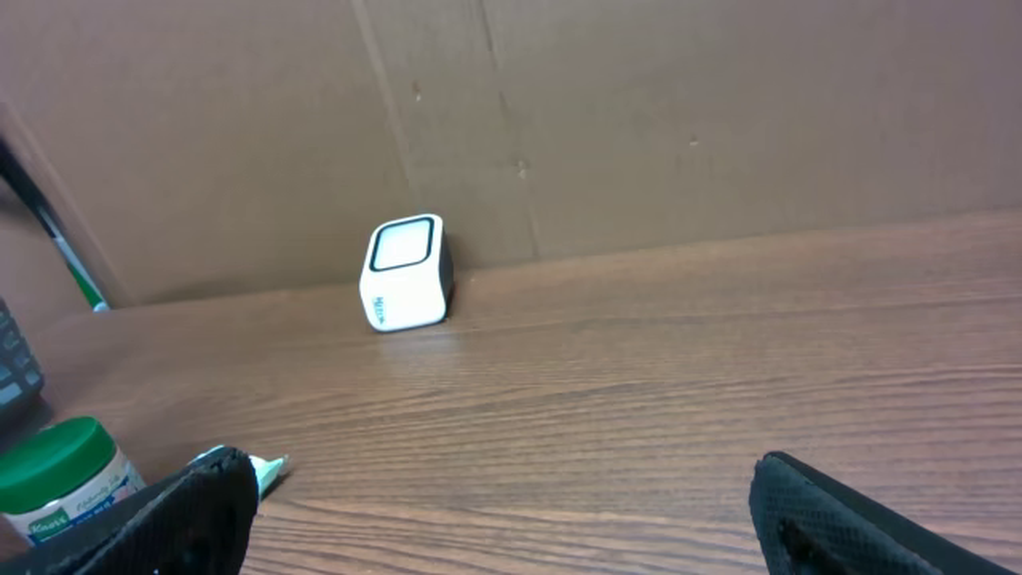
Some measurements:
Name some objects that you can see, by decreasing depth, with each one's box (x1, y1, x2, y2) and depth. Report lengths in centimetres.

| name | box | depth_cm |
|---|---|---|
| white cube device | [359, 214, 454, 332] | 54.9 |
| jar with green lid | [0, 417, 144, 545] | 33.0 |

